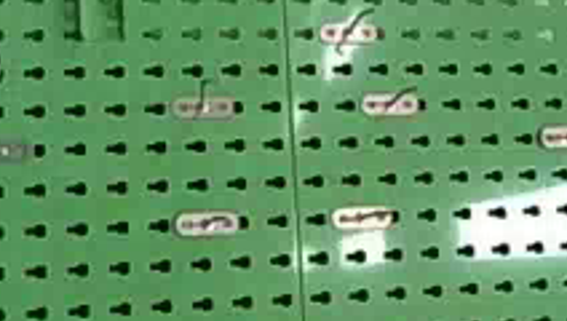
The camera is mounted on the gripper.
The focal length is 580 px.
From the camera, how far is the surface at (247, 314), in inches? 30.2 in
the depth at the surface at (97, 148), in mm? 782 mm
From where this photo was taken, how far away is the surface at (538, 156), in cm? 89.9 cm
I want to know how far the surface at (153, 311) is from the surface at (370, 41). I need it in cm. 50.3 cm
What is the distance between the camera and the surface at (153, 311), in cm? 74.5 cm
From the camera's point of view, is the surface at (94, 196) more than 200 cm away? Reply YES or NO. NO
